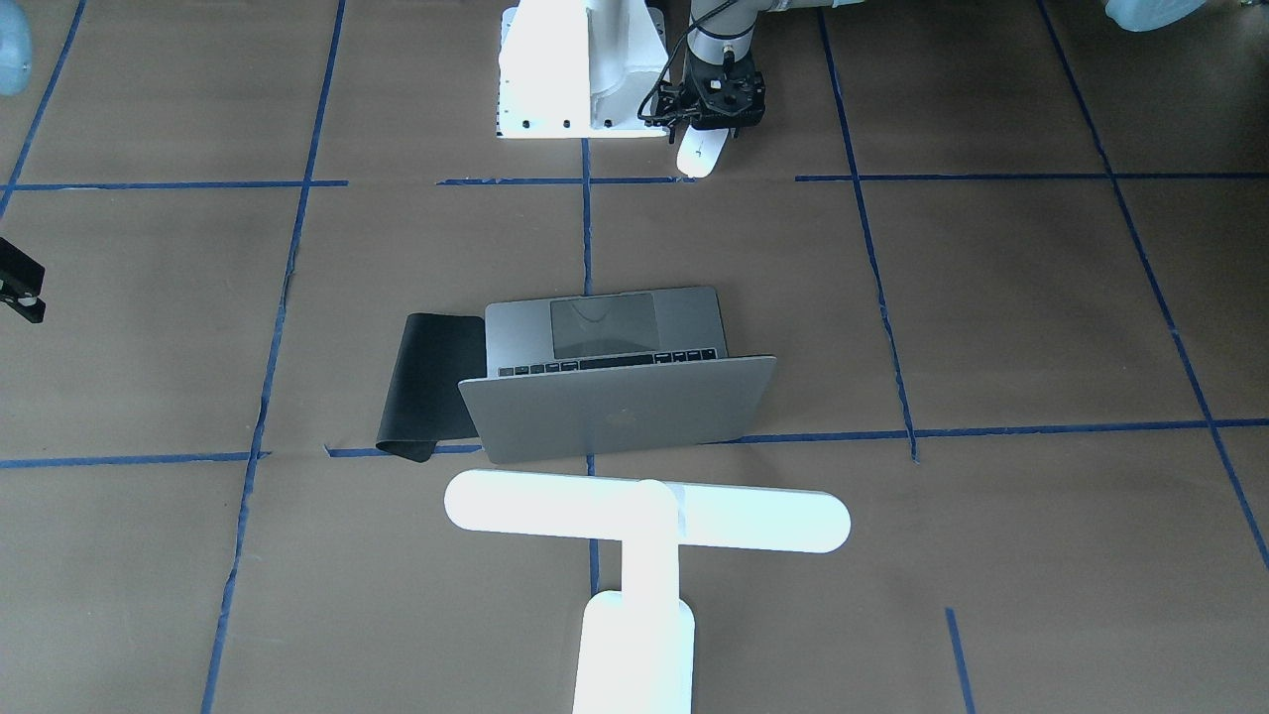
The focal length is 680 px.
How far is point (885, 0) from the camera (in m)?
1.18
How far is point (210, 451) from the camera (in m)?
0.81
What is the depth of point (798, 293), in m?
0.93
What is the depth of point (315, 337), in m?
0.88
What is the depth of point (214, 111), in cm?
102.0
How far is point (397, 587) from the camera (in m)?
0.76
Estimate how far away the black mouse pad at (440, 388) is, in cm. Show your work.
Edges: (421, 463), (458, 313)
Physical span ≈ 19.8 cm
Span in the image = √((458 - 421)² + (463 - 313)²) = 154 px
Depth = focal length · physical span / span in the image = 680 · 19.8 / 154 = 87.4 cm
